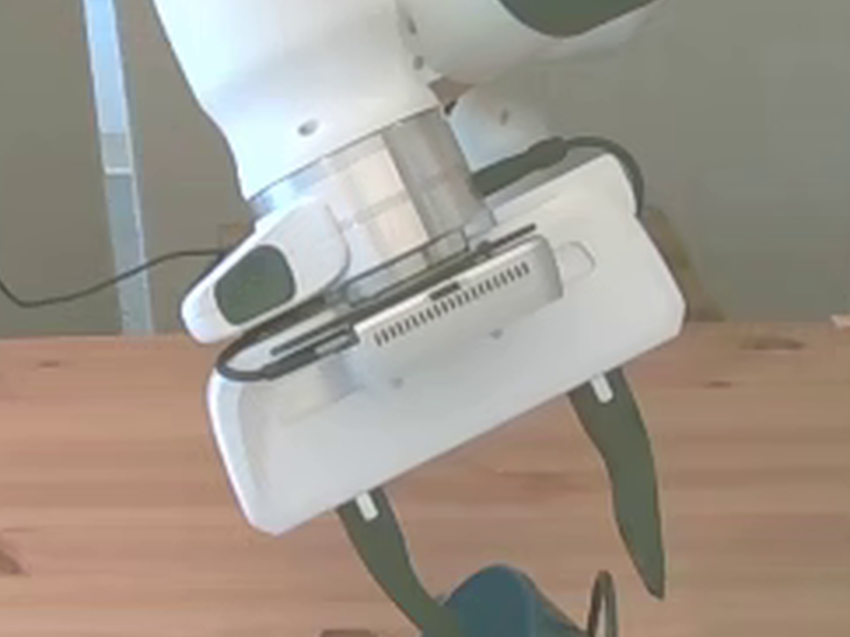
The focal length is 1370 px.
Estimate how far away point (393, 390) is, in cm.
55.0
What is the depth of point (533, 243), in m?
0.55
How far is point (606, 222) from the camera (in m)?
0.55
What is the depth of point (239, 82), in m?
0.52
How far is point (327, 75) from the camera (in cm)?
51.6
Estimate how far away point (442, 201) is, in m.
0.53
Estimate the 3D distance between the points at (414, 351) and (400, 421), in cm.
2.9
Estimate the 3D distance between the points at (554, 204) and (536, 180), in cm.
1.9
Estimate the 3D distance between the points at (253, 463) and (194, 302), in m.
0.07
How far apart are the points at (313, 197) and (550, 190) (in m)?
0.10
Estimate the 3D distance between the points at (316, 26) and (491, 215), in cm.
10.4
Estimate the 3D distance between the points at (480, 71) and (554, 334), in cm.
11.7
